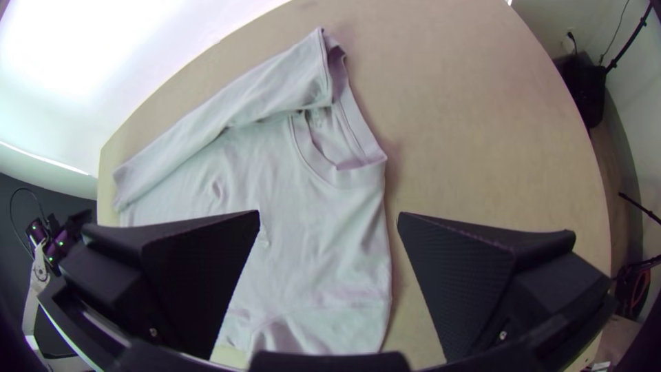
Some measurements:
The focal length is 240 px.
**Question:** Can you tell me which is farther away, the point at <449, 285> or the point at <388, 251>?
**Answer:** The point at <388, 251> is further.

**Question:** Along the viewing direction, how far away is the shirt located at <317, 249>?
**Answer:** Maybe 24.3 centimeters.

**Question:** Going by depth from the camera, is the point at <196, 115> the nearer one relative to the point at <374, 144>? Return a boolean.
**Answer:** False

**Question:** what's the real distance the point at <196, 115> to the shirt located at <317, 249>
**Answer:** roughly 29.1 centimeters

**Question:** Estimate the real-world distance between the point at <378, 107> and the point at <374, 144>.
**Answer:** I get 4.4 centimeters.

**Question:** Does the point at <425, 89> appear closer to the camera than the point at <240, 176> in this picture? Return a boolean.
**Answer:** True

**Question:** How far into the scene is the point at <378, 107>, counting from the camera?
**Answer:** The camera is 26.0 centimeters from the point at <378, 107>.

